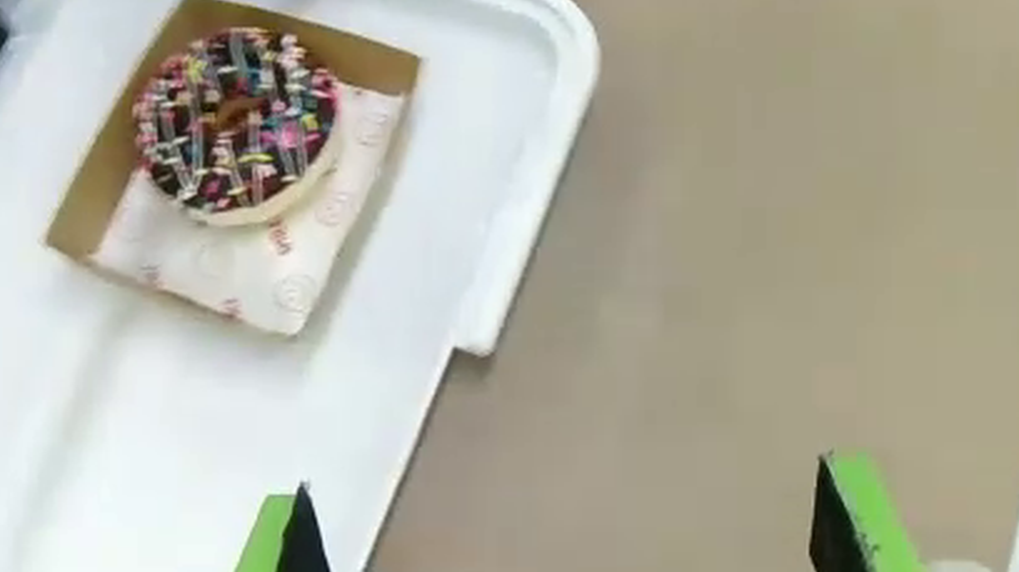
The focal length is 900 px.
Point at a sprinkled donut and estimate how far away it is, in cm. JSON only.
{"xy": [233, 113], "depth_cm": 37.8}
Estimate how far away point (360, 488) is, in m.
0.35
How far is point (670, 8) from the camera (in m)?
0.46
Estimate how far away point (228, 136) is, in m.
0.37
